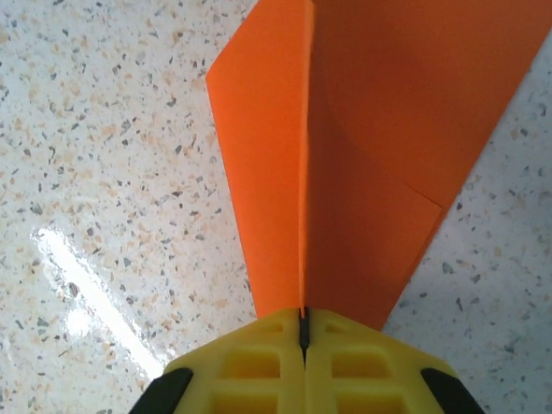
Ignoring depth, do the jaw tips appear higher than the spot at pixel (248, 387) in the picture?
Yes.

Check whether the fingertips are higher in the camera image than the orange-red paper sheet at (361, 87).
No.

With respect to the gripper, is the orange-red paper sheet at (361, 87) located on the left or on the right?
Measured against the claw, the orange-red paper sheet lies right.

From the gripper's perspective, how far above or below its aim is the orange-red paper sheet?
The vertical component of the orange-red paper sheet's offset from the gripper axis, in the wrist image, is 1.9 in up.

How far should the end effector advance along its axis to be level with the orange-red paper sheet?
Counting only the direction the gripper points, the orange-red paper sheet is ahead of the jaw tips by 2.4 in.

